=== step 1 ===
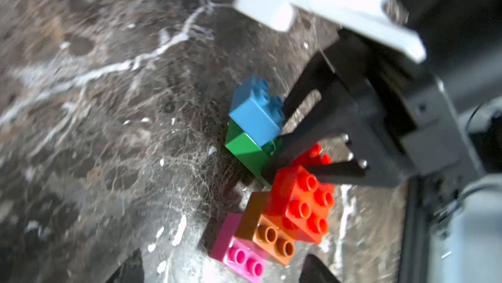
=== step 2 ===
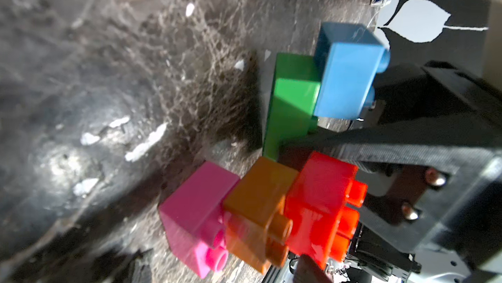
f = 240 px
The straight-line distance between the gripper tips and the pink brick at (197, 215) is 0.9 in.
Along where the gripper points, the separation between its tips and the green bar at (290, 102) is 1.6 in.
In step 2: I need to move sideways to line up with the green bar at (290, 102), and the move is 1.3 in right.
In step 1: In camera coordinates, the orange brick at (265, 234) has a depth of 5.5 in.
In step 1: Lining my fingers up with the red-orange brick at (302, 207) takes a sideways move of 2.0 in right.
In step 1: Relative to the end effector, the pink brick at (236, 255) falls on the right.
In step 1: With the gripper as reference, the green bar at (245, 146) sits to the right.
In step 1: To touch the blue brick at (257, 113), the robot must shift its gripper 1.0 in right, 1.2 in up and 3.0 in forward.
